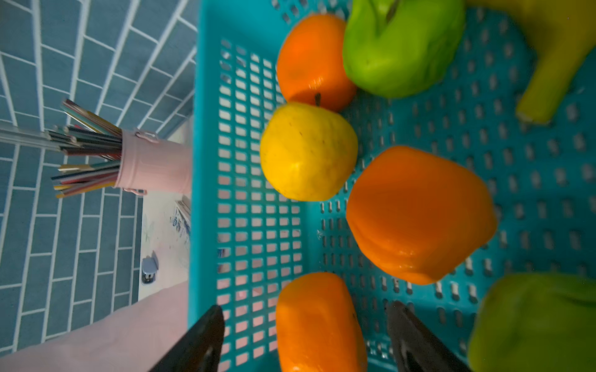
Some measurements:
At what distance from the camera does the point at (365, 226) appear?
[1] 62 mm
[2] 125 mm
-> [2]
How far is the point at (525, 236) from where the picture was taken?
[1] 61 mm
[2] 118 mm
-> [2]
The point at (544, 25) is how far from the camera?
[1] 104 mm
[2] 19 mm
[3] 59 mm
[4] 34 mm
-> [1]
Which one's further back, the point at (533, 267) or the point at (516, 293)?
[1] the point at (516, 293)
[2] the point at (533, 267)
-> [2]
